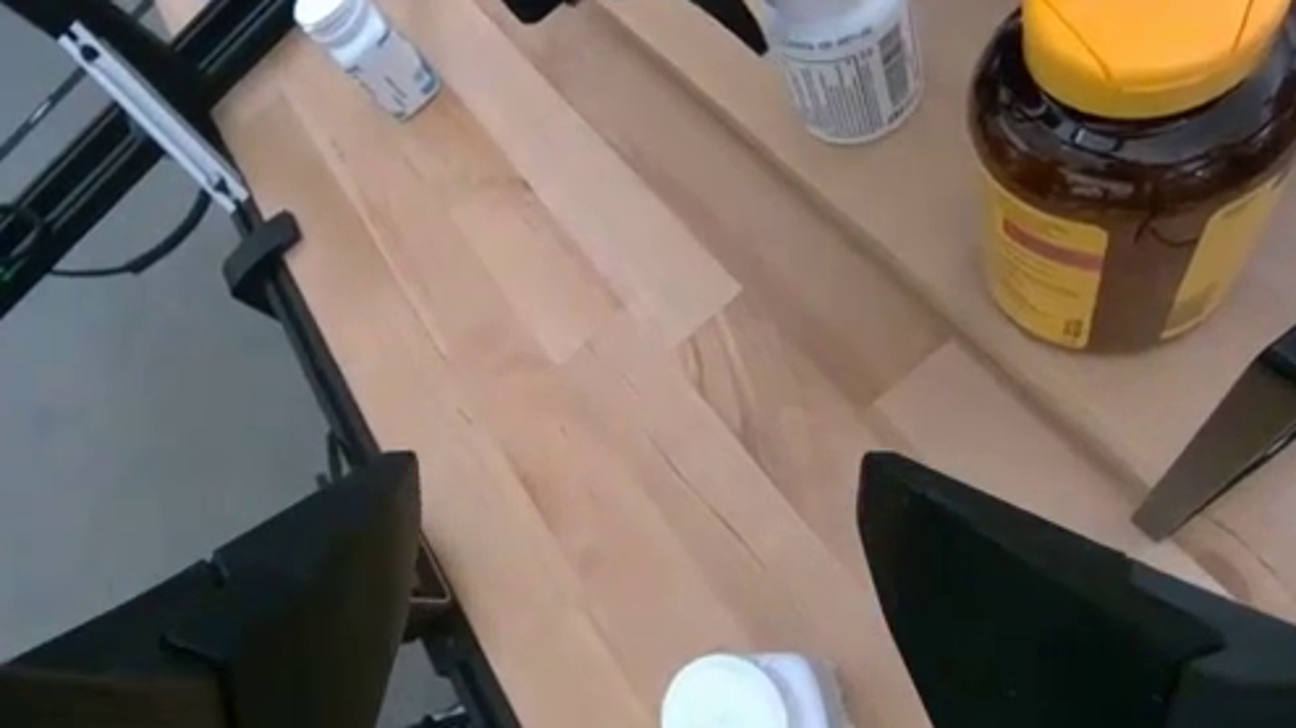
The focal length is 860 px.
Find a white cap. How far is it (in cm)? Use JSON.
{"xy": [723, 724], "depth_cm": 24.9}
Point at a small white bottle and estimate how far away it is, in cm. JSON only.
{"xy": [333, 14], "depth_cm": 46.3}
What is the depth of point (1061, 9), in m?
0.179
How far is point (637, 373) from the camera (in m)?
0.398
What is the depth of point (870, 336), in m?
0.355
